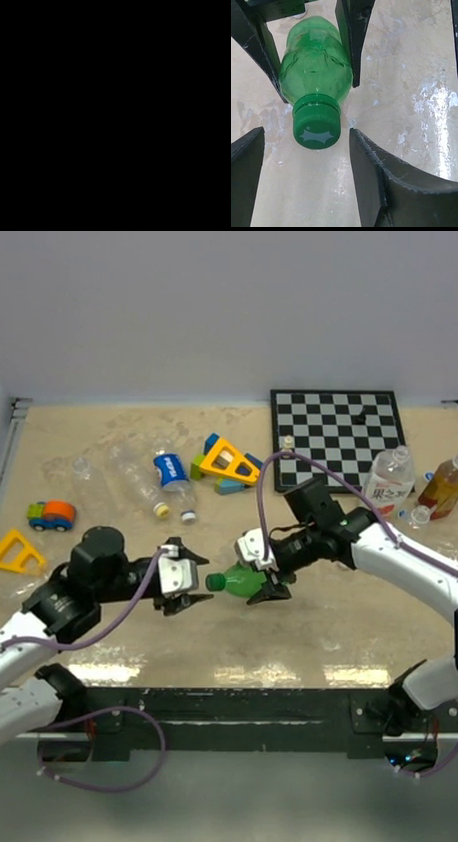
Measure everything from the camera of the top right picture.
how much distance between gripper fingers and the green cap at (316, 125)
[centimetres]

Close to 1.5 cm.

